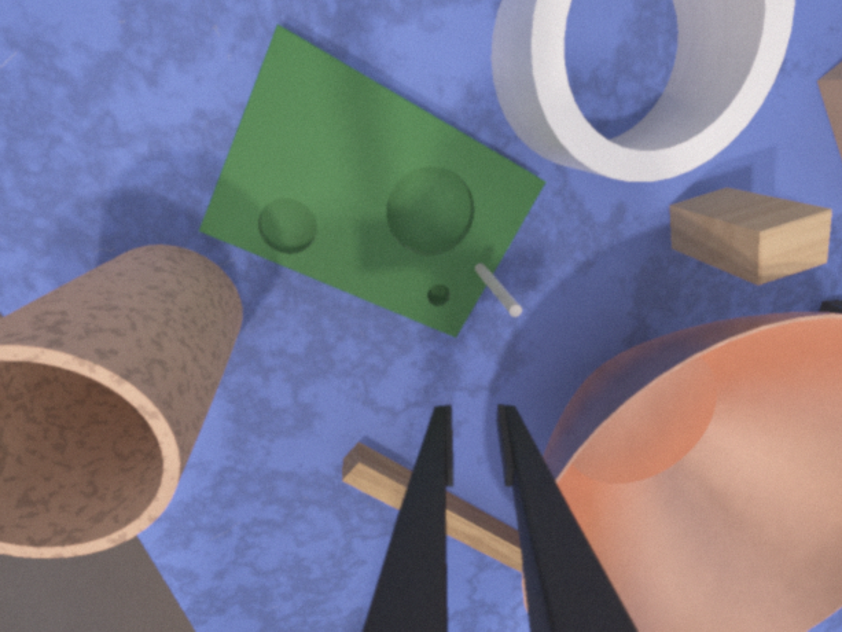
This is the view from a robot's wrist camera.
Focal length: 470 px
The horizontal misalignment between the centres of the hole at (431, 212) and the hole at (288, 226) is 6.2 cm.
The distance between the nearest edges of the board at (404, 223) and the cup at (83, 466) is 1.3 cm.
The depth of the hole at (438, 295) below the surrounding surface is 0.8 cm.
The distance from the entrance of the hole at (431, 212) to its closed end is 0.7 cm.
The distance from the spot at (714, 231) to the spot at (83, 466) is 26.8 cm.
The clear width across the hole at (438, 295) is 1.1 cm.
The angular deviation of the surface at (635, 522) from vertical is 39°.
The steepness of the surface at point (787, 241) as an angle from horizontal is 0°.
